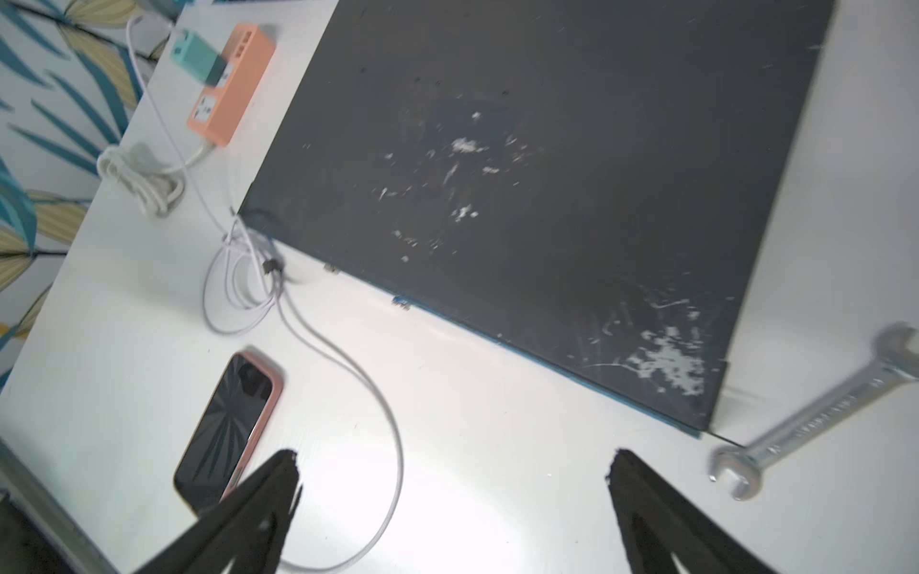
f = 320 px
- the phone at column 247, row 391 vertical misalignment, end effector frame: 16 cm down.
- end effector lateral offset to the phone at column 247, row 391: 22 cm left.
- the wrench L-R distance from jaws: 24 cm right.
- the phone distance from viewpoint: 34 cm.
